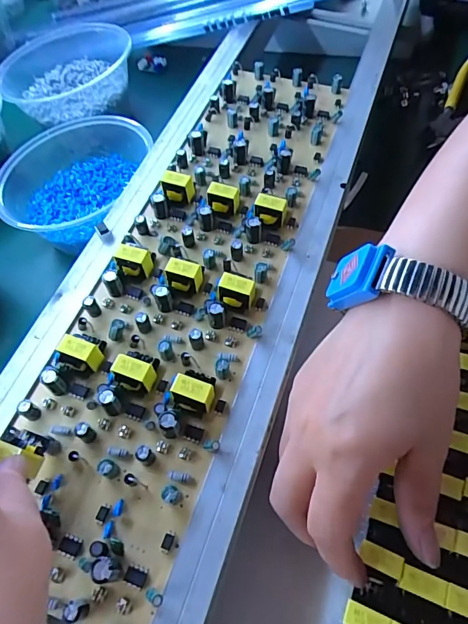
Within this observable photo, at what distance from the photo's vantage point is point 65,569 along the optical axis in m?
0.204

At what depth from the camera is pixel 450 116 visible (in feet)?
1.319

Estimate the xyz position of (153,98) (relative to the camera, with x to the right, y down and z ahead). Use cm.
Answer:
(-10.6, -28.2, 57.4)

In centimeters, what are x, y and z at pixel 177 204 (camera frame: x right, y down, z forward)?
(-4.0, -7.6, 31.1)

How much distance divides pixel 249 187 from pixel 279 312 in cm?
10.3

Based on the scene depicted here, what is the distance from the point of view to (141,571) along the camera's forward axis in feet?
0.659

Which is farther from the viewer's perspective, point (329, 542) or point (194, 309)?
point (194, 309)

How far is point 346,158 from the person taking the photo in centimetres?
32.4

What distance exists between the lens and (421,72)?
1.498 feet

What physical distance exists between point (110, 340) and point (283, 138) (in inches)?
8.34

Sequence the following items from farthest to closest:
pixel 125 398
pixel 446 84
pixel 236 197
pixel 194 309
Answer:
1. pixel 446 84
2. pixel 236 197
3. pixel 194 309
4. pixel 125 398

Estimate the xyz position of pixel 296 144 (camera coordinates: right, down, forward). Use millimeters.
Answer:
(49, -131, 342)

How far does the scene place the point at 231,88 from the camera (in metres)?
0.364

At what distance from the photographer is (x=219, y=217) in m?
0.305

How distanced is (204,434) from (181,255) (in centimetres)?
11.7

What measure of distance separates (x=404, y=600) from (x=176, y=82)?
1.989 feet

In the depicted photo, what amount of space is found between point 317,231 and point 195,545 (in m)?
0.200

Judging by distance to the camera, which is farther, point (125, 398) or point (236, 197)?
point (236, 197)

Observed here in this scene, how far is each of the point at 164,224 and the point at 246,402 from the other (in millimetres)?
139

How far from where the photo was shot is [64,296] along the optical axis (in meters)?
0.277

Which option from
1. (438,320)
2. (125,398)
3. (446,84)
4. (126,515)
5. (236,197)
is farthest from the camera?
(446,84)

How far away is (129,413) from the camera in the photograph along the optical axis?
23.8 centimetres

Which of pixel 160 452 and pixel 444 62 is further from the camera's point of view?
pixel 444 62
